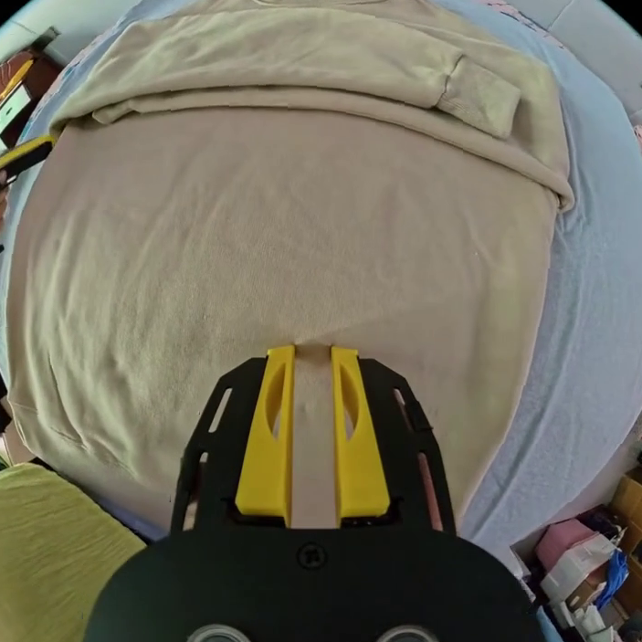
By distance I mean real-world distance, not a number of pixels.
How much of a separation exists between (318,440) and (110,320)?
7.84 inches

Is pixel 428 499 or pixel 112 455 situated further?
pixel 112 455

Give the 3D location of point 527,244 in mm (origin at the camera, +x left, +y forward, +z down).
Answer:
(-166, 164, -69)

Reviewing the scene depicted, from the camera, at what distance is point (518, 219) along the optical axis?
0.541 ft

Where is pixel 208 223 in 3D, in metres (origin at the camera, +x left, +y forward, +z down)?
(0.081, 0.171, -0.073)

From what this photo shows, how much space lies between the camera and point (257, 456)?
6.6 cm

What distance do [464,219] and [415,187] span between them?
0.142 feet

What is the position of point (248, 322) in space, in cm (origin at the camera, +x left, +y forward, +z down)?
(4.9, 17.1, 0.1)

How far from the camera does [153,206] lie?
172mm

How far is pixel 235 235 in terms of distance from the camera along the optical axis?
17.0 cm

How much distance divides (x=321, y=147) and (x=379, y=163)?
4.4 cm

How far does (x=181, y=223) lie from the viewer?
0.17 metres

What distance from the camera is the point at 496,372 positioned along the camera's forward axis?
0.540 ft

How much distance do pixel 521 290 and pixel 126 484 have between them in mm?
399

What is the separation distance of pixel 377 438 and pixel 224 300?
141 mm

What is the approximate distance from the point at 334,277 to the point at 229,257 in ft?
0.24

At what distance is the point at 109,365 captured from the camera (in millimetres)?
173

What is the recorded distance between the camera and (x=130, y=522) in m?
0.17

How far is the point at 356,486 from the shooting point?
0.06m

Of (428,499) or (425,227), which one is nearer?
(428,499)
